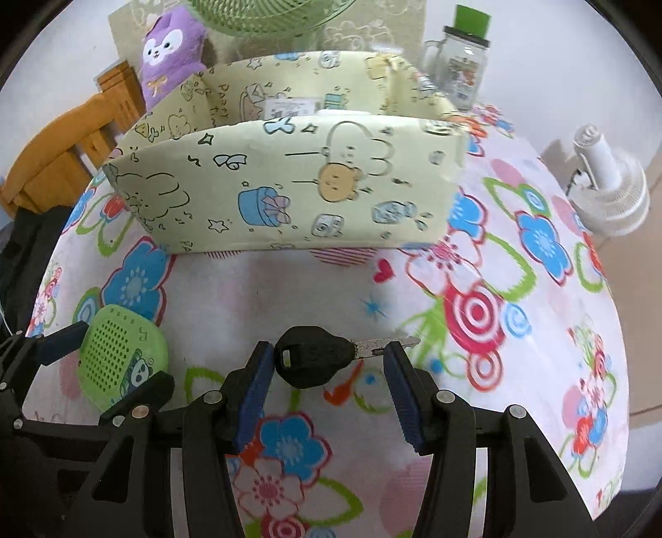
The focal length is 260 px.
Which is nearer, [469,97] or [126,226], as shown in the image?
[126,226]

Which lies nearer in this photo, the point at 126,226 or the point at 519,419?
the point at 519,419

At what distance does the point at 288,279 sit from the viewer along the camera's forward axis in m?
0.16

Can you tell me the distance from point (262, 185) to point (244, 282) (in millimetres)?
72

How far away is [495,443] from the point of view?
0.06m

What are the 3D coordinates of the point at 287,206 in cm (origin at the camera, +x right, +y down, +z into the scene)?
(-2.1, -4.0, 12.7)

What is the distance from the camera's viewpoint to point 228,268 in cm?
16.7

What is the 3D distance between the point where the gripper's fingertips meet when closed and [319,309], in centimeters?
3.3

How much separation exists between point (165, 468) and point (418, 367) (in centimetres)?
13.5

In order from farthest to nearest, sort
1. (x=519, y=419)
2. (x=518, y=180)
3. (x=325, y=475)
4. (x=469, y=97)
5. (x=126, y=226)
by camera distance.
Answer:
(x=469, y=97)
(x=518, y=180)
(x=126, y=226)
(x=325, y=475)
(x=519, y=419)

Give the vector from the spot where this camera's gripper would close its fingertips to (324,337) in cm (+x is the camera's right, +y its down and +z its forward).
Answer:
(-0.3, -1.1, -0.9)

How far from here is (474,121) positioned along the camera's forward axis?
28.2 centimetres

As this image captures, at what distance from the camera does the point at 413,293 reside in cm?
15.9

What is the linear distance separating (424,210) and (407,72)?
4.83 inches

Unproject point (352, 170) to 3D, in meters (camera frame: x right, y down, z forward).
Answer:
(0.010, -0.050, 0.105)

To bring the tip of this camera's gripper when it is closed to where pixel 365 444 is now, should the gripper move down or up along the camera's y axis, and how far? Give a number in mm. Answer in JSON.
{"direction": "down", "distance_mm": 52}

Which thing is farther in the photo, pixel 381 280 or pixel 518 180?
pixel 518 180

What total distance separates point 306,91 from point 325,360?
22.0cm

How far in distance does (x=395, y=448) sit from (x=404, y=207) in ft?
0.43

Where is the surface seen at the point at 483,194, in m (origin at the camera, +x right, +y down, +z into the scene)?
(0.150, -0.086, 0.203)

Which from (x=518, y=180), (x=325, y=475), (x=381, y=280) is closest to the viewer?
(x=325, y=475)

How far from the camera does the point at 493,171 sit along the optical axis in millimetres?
222

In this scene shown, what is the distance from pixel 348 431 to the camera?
0.402 ft

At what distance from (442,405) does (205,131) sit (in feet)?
0.45

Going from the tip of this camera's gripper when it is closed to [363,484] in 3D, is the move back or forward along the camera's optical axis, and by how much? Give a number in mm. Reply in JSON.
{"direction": "back", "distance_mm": 22}

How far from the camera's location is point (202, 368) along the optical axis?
137 mm

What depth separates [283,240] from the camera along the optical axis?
0.508ft
